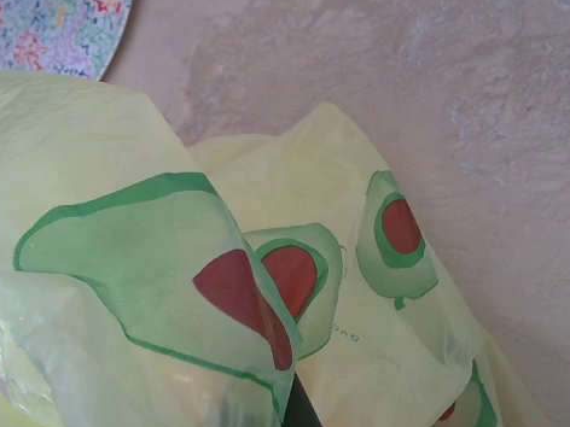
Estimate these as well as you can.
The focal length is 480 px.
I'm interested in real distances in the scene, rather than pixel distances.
Length of the straight line joining point (452, 176) and point (219, 370)? Tell me briefly. My estimate is 0.210 meters.
Looking at this photo, what's the depth of point (441, 71)? Tell me briefly. Approximately 0.262 meters.
quick check: point (422, 263) or point (10, 9) closer to cam? Tell me briefly. That would be point (422, 263).
From point (422, 263), how far is point (441, 71)? Tell me briefly. 0.108 meters or so.
From the camera, how far is point (219, 370)? Tell me briefly. Point (219, 370) sits about 0.072 meters away.
